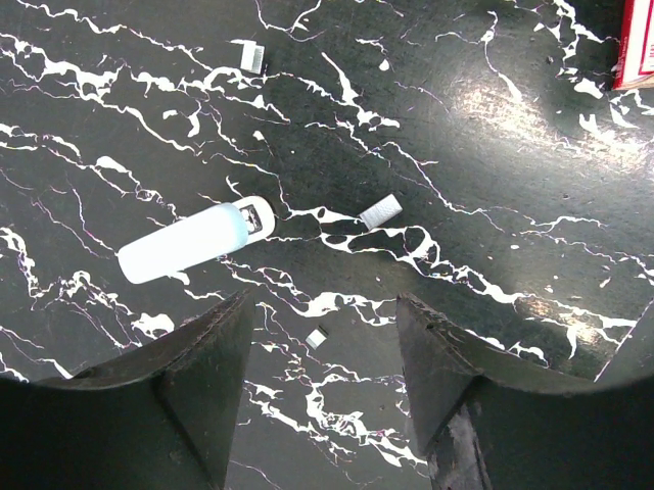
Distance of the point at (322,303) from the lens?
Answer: That's 27.8 centimeters.
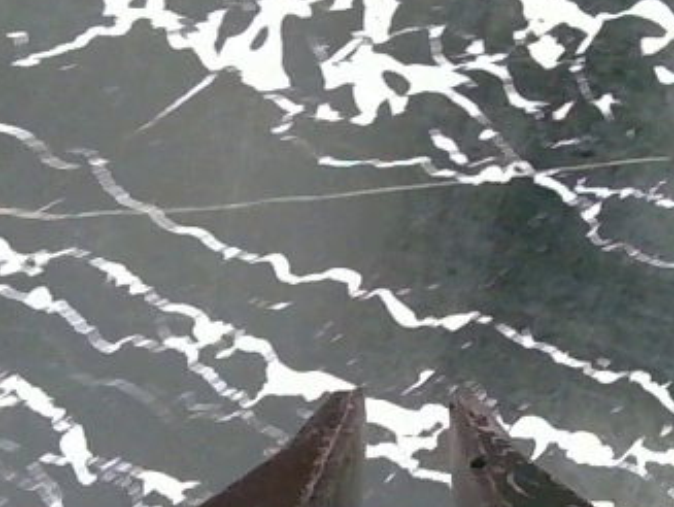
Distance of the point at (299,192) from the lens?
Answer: That's 24.2 centimeters.
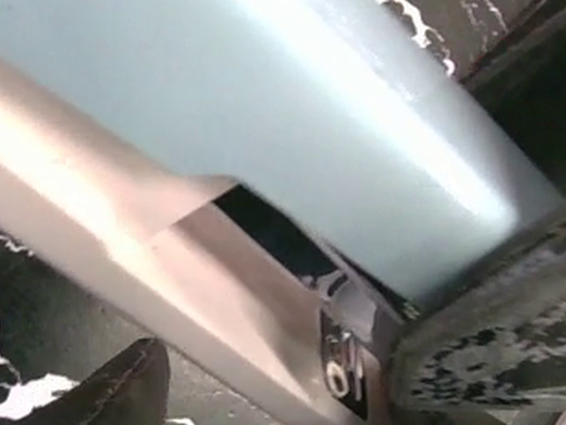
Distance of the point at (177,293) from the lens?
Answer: That's 8.3 centimeters.
